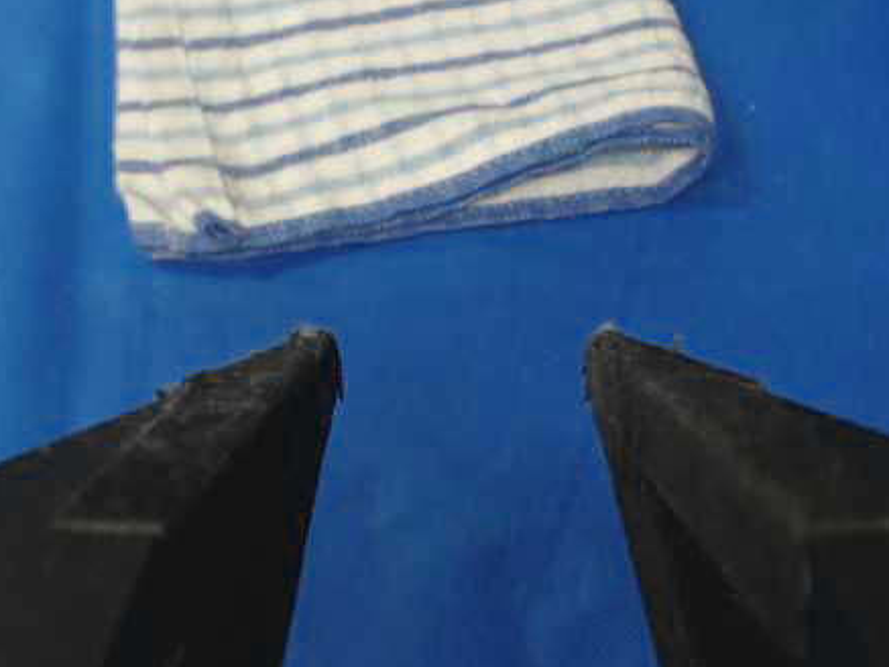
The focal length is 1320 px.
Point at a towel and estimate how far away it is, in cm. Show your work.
Pixel: (407, 51)
Edge pixels: (117, 96), (680, 25)
Apparent size = sqrt((680 - 117)^2 + (96 - 25)^2) = 567 px
Physical size: about 18.2 cm
Depth = focal length * physical size / apparent size = 1320 * 18.2 / 567 = 42.4 cm
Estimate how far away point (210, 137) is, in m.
0.41
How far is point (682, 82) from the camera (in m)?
0.41
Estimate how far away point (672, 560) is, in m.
0.13
